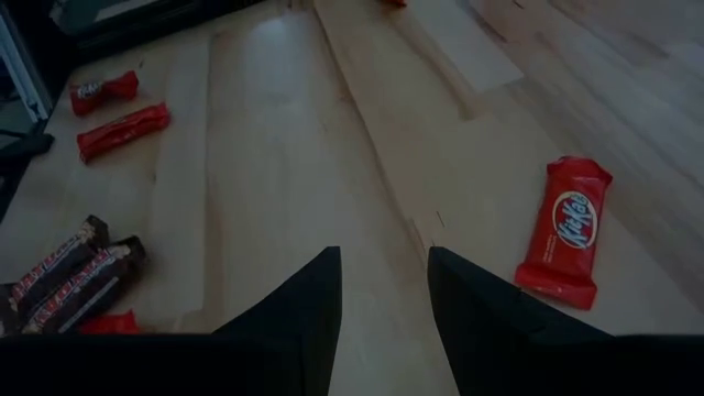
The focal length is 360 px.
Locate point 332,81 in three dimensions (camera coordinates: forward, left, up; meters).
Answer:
(0.335, 0.021, 0.111)

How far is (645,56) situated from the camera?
0.270 meters

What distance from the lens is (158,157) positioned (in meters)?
0.322

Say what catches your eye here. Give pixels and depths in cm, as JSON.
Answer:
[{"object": "red candy bar", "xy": [567, 230], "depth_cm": 19.2}]

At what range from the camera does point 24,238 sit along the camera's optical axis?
0.973ft

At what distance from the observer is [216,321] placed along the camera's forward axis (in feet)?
0.705

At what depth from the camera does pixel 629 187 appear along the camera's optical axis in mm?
210

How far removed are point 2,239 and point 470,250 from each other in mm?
378

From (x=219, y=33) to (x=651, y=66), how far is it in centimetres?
44.8

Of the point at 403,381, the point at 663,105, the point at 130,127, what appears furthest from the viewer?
the point at 130,127

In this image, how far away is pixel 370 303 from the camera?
20.2 cm

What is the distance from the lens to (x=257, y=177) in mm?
281

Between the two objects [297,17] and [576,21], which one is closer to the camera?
[576,21]

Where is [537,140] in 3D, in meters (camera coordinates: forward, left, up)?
(0.245, -0.125, 0.042)

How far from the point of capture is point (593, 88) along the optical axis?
26.2 cm

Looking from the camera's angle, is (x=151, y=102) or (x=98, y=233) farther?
(x=151, y=102)

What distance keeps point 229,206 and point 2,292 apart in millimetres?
162

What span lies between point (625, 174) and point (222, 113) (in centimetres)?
32.5
